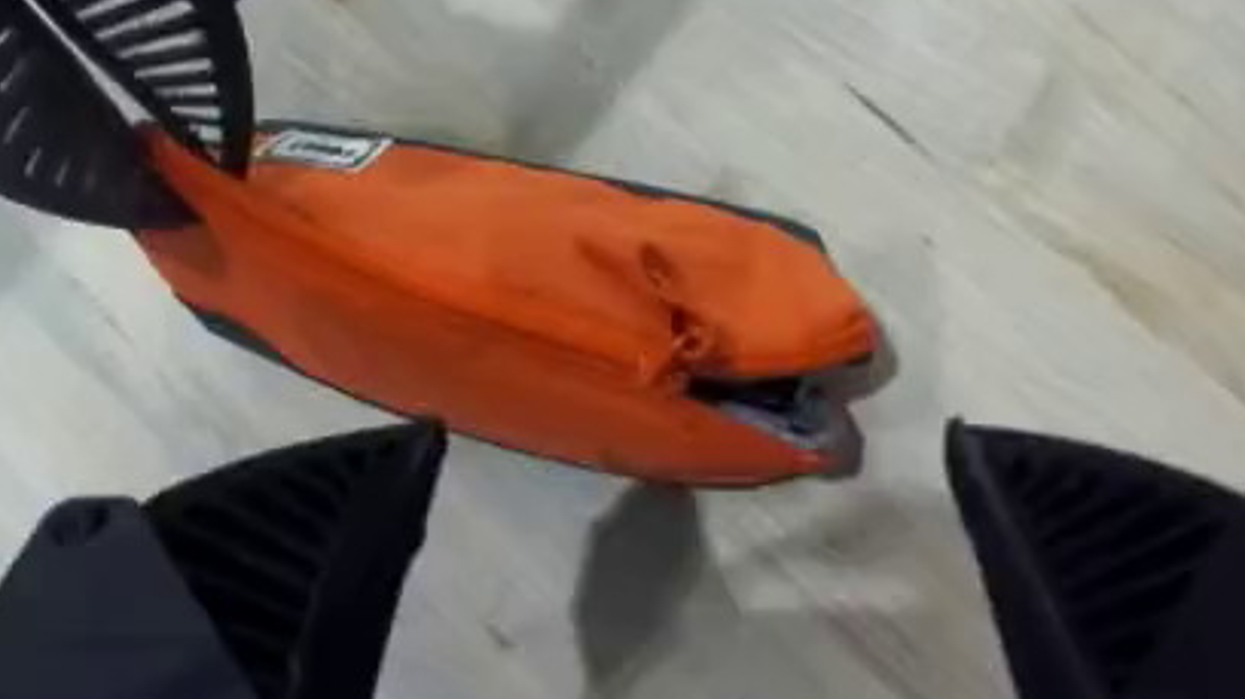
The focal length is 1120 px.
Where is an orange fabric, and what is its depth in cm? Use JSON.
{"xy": [505, 297], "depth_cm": 28.0}
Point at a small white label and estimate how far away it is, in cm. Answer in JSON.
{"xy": [309, 148], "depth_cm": 33.8}
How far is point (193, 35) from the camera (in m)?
0.281
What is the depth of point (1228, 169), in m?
0.346
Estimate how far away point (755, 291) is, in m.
0.286
